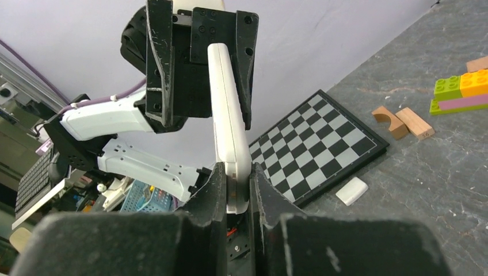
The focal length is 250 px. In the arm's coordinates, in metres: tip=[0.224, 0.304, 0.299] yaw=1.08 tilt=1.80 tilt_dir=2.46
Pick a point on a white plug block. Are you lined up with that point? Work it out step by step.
White plug block: at (353, 190)
Where the gripper would land if lowered straight down: (240, 166)
Gap right in the image ~ 0.015 m
Gap up in the image ~ 0.194 m (measured parallel to the ground, though from here the point appears below the landing spot)
Image right, in the arm's axes = (cos(yaw), sin(yaw)) = (cos(1.08), sin(1.08)) = (0.471, 0.882)
Image up, in the arm's axes = (-sin(yaw), cos(yaw)) = (-0.882, 0.471)
Move = gap right * image right + gap up * image up = 0.015 * (0.471, 0.882) + 0.194 * (-0.882, 0.471) = (-0.164, 0.105) m
Goal = tip + move = (0.224, 0.304) + (-0.164, 0.105) = (0.060, 0.409) m
Distance to move = sqrt((-0.164)**2 + 0.105**2) = 0.195 m
Lined up (within 0.02 m)? 0.195 >= 0.02, so no
